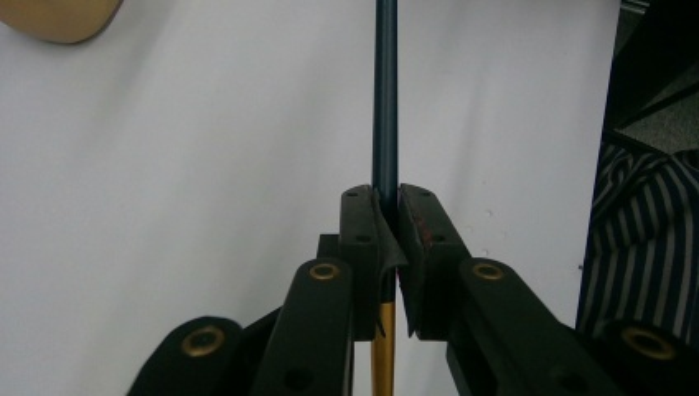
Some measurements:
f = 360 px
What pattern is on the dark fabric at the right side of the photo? Light stripes
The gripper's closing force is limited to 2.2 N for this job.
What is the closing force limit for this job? 2.2 N
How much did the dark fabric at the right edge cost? Can't tell from the photo
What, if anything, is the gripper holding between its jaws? It is holding a thin, dark rod with a gold-coloured section.
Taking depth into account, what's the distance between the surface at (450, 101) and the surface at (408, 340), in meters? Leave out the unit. 0.142
